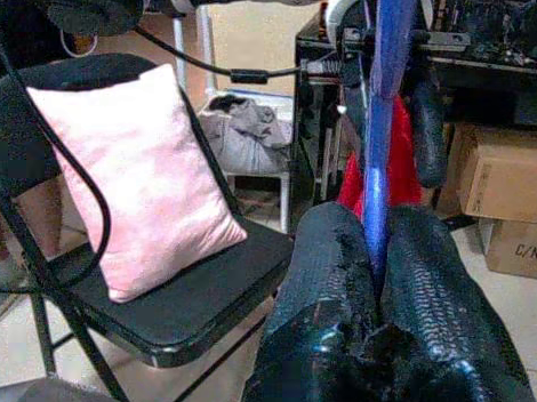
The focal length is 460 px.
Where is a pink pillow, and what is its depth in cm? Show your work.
Pixel: (127, 130)
Edge pixels: (109, 88), (179, 270)
Size in pixels = √((179 - 109)² + (270 - 88)²) = 195 px
Actual size ≈ 35.0 cm
Depth = focal length · actual size / size in pixels = 460 · 35.0 / 195 = 82.6 cm
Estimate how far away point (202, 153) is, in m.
0.888
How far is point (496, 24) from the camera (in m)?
1.194
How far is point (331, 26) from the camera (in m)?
0.297
